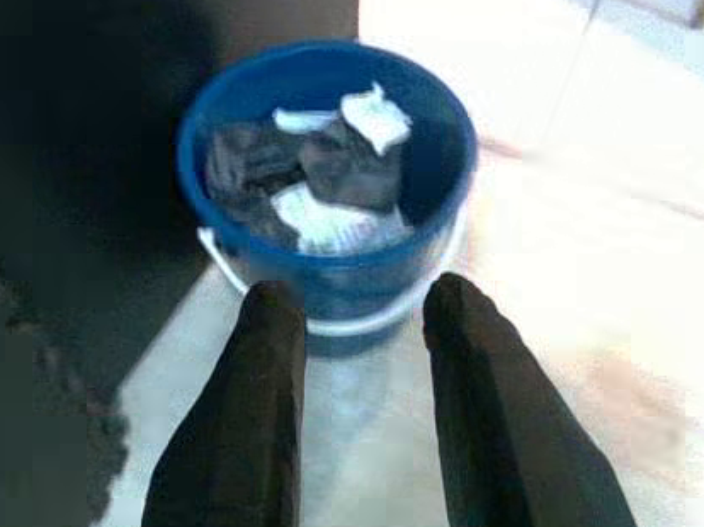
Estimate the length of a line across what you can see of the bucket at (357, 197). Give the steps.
Real span ≈ 30.4 cm
Edges: (199, 93), (452, 259)
Span in pixels = √((452 − 199)² + (259 − 93)²) = 303 px
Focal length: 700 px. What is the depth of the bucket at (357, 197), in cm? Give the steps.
Distance = focal length × real span / span in pixels = 700 × 30.4 / 303 = 70.2 cm
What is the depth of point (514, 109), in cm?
105.6
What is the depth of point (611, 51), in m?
1.125
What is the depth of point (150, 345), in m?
0.819
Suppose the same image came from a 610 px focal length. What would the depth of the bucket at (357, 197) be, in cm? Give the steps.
Distance = focal length × real span / span in pixels = 610 × 30.4 / 303 = 61.2 cm
